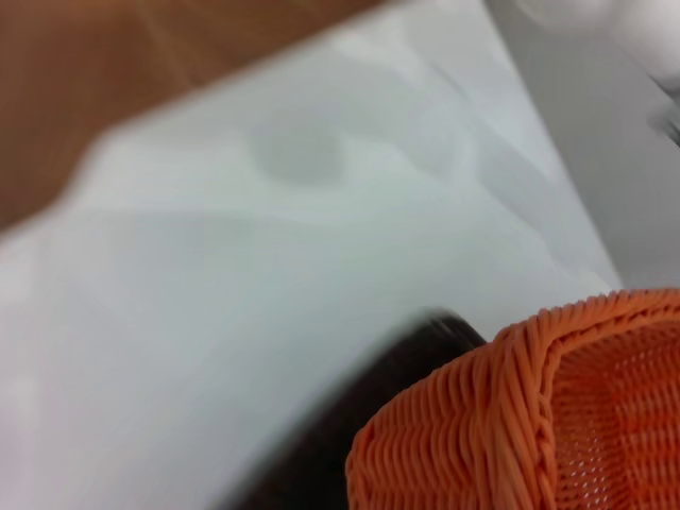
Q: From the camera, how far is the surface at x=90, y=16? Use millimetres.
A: It's 382 mm away.
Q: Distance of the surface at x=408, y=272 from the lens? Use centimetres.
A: Close to 49.1 cm.
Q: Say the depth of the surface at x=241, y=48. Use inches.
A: It's 17.3 in away.
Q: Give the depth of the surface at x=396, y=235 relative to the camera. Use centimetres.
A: The surface at x=396, y=235 sits about 49.0 cm away.
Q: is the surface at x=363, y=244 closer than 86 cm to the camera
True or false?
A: True.
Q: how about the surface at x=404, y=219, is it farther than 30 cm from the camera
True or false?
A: True.
